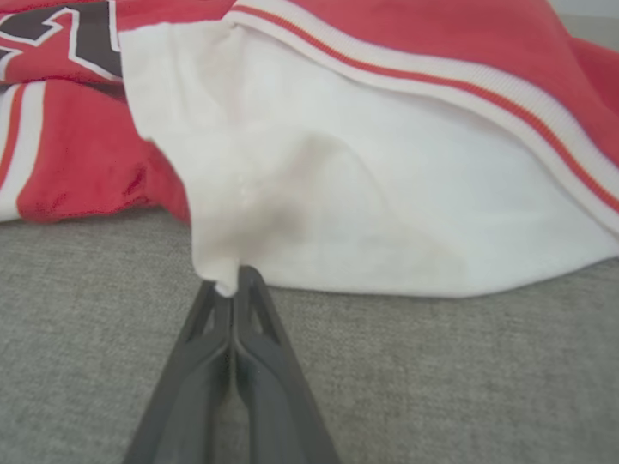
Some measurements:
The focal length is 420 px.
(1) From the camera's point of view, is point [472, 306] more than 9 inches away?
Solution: No
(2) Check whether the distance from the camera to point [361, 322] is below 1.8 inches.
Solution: No
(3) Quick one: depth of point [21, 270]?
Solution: ~4.2 inches
